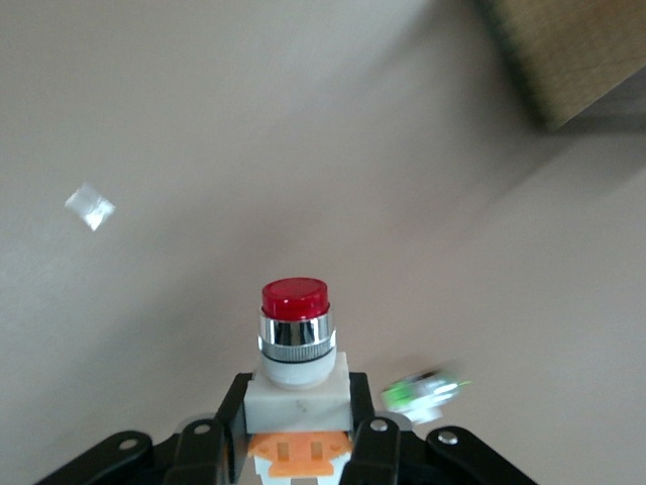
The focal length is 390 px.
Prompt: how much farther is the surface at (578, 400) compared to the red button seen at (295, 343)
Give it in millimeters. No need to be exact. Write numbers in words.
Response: three hundred fourteen millimetres

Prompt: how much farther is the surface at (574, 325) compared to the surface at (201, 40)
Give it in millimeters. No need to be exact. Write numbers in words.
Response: one hundred twenty-one millimetres

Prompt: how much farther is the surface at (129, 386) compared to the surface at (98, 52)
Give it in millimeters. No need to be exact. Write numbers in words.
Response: seventy-seven millimetres

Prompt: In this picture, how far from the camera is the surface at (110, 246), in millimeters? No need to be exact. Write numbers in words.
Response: three hundred thirty-three millimetres

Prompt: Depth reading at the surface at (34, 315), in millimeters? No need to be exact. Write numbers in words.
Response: three hundred forty millimetres

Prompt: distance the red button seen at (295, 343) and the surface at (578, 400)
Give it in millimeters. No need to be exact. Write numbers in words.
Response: four hundred sixty-one millimetres

